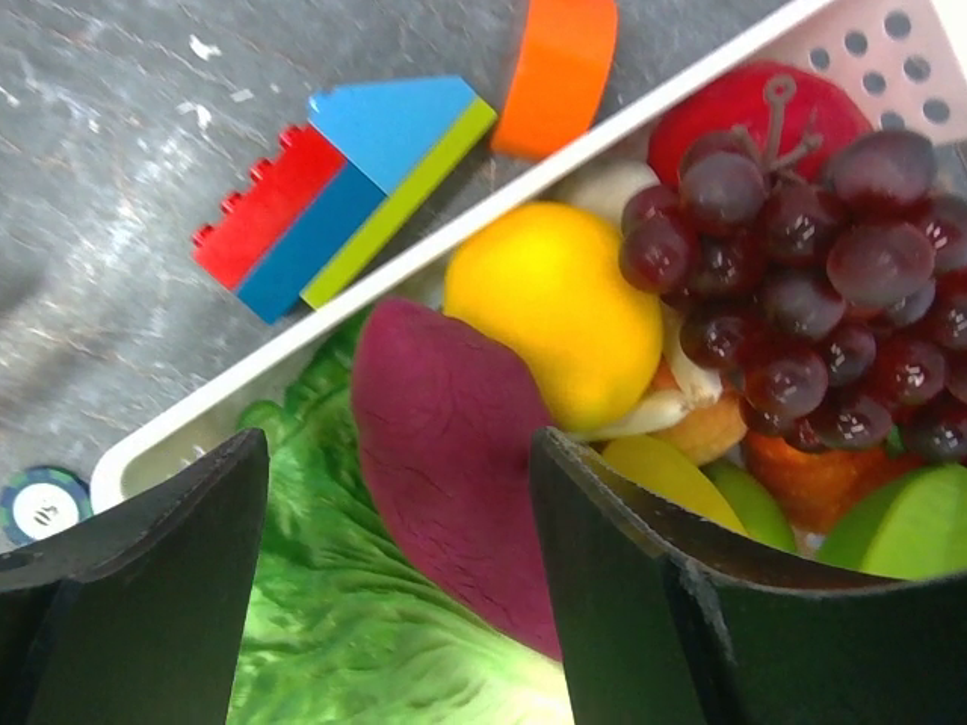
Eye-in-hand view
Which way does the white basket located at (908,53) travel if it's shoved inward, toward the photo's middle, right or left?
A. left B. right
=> A. left
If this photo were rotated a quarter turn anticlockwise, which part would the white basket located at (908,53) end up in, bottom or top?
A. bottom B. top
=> B. top
